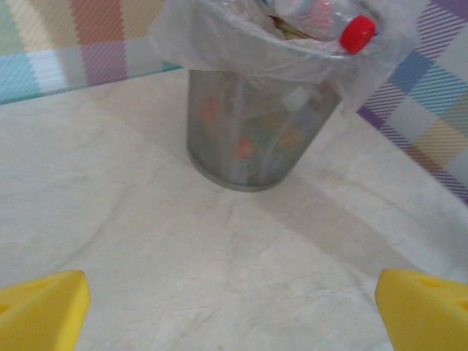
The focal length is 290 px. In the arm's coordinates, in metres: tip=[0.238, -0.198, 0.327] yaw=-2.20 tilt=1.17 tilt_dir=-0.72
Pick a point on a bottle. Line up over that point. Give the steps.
Bottle: at (356, 27)
Spot straight below the gripper: below the image
Error right in the image ≈ 0.120 m
Error up in the image ≈ 0.246 m
Image right, in the arm's axes = (cos(yaw), sin(yaw)) = (cos(-2.20), sin(-2.20)) = (-0.589, -0.808)
Image up, in the arm's axes = (-sin(yaw), cos(yaw)) = (0.808, -0.589)
Move = error right × image right + error up × image up = 0.120 × (-0.589, -0.808) + 0.246 × (0.808, -0.589) = (0.128, -0.242) m
Target = tip + move = (0.238, -0.198) + (0.128, -0.242) = (0.366, -0.440) m
Distance to move = √(0.128² + (-0.242)²) = 0.274 m
Already lined up (within 0.02 m)? 0.274 ≥ 0.02, so no
